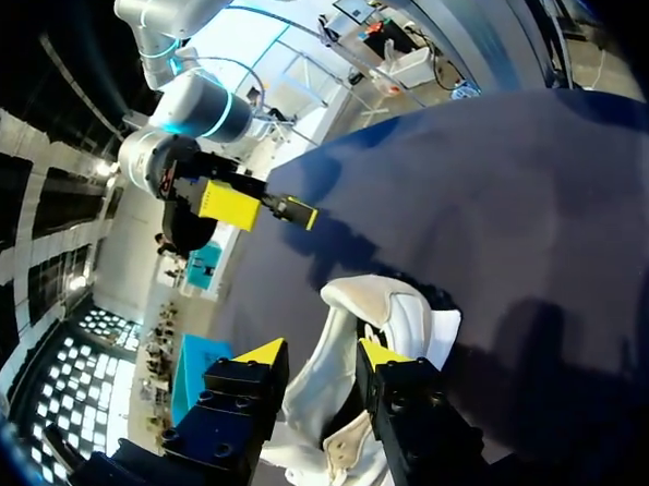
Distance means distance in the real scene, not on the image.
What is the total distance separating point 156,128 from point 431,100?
5.929ft

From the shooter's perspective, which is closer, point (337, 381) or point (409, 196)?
point (337, 381)

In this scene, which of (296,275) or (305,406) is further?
(296,275)

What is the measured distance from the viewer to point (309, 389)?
0.571ft

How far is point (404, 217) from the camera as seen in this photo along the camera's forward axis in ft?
0.920

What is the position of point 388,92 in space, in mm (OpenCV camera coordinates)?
(633, -1498, 1865)

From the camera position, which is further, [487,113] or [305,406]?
[487,113]

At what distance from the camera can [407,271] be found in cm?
24.7

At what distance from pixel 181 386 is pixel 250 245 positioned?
0.536 metres

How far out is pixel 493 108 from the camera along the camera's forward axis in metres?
0.208

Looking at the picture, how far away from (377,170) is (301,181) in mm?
285

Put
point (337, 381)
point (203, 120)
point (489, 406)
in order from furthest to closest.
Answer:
point (203, 120)
point (337, 381)
point (489, 406)

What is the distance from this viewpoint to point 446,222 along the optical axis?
0.227 meters

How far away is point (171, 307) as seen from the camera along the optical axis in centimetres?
572.2

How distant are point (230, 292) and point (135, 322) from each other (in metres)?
7.487

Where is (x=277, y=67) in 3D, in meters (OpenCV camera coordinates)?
(-0.633, -2.425, 2.441)

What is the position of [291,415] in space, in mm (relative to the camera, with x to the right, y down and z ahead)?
(-29, 153, 161)

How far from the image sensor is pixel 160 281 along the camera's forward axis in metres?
5.406

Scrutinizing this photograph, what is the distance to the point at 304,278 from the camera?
405 millimetres

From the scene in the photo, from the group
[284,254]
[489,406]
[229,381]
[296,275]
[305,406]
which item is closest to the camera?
[229,381]

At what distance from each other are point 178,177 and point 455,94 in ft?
3.706

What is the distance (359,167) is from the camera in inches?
16.00

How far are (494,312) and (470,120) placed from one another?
0.249 metres
